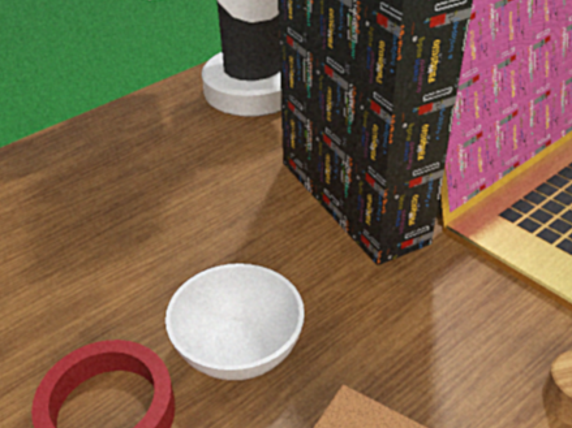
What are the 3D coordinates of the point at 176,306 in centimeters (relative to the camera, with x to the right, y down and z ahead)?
(-8.6, 7.2, 49.1)

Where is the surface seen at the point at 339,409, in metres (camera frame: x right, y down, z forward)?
(0.033, 0.120, 0.392)

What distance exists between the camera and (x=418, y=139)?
1.644 feet

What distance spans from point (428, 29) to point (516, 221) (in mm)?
234

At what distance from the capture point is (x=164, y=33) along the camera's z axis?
2527mm

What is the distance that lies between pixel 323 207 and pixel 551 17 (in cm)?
27.5

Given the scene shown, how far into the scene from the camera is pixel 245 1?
27.07 inches

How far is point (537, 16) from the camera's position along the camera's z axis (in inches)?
23.60

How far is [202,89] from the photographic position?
0.830m

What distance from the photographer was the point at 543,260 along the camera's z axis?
557mm

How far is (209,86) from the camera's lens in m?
0.773

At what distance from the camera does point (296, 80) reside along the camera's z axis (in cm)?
59.7

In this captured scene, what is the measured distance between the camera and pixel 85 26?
260.8 centimetres

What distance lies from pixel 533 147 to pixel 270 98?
0.294m

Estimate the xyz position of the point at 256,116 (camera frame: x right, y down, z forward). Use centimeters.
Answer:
(-3.7, -11.9, 77.4)
